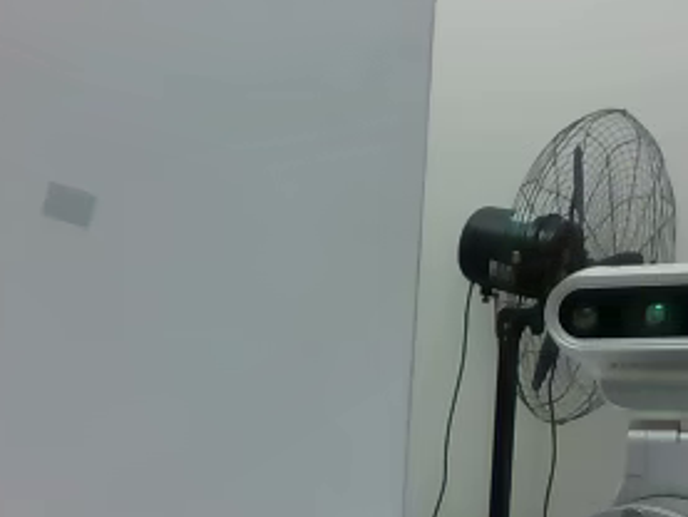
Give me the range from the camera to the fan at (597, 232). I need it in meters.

The depth of the fan at (597, 232) is 2.107 m.

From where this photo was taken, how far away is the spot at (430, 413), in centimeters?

In this image, the depth of the spot at (430, 413) is roughly 217.3 cm.

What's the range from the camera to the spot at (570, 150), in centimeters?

The camera sees the spot at (570, 150) at a depth of 210.8 cm.

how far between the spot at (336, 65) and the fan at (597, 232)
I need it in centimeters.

The direct distance between the spot at (336, 65) and the fan at (597, 232) works out to 128.0 cm.

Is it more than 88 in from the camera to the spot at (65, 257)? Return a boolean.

False

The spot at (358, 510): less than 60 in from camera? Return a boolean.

True

